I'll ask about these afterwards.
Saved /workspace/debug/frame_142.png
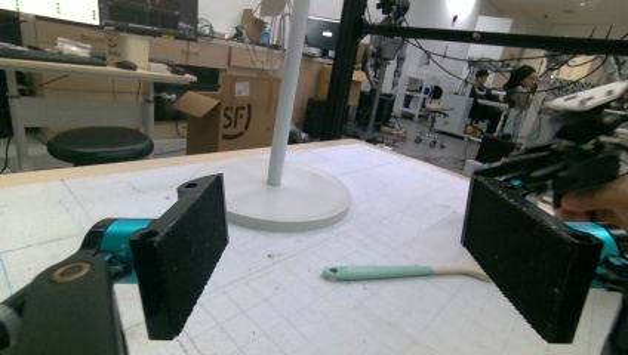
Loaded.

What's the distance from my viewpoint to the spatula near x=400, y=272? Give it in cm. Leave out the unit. 29.5
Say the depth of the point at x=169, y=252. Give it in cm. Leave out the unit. 6.7
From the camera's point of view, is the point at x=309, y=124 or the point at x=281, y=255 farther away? point at x=309, y=124
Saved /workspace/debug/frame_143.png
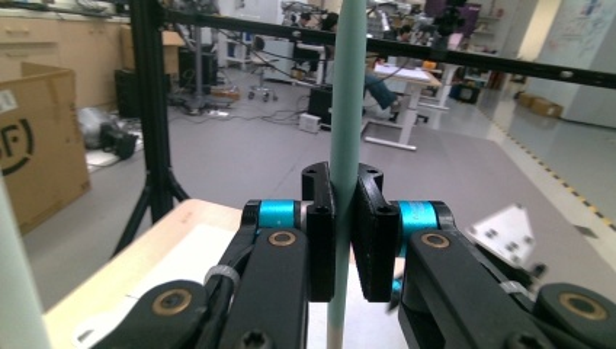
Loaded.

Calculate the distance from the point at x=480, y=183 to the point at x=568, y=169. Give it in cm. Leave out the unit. 139.9
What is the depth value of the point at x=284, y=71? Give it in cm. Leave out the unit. 457.7
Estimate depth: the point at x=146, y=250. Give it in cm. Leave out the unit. 54.7
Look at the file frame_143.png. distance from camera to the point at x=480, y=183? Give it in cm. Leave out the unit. 254.3
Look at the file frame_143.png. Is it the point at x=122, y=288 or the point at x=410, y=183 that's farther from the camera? point at x=410, y=183
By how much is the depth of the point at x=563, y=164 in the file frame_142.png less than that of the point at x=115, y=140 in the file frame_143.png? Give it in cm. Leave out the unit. 173.3
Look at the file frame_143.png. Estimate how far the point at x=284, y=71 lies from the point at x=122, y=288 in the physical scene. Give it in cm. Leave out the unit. 443.2
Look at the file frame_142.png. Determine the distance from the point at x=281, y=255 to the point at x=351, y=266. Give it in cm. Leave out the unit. 6.6
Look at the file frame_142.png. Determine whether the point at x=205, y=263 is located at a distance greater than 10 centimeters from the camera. No
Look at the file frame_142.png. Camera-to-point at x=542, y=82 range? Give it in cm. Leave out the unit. 324.4
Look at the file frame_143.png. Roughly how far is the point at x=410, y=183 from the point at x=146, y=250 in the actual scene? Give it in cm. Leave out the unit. 213.1
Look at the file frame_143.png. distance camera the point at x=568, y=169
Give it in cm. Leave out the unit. 316.6
